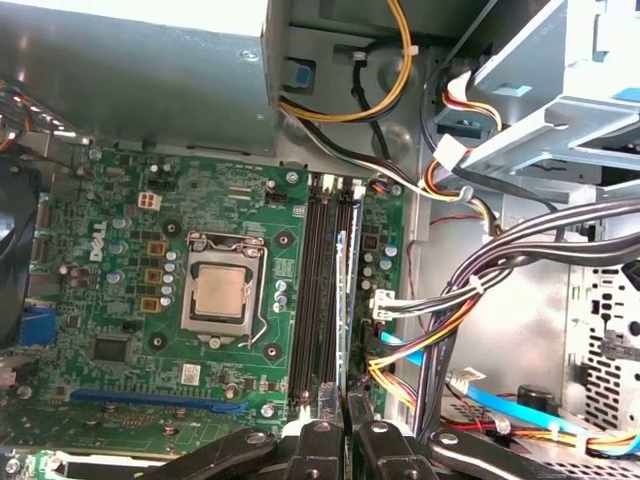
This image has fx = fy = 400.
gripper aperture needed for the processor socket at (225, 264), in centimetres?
My estimate is 5 centimetres.
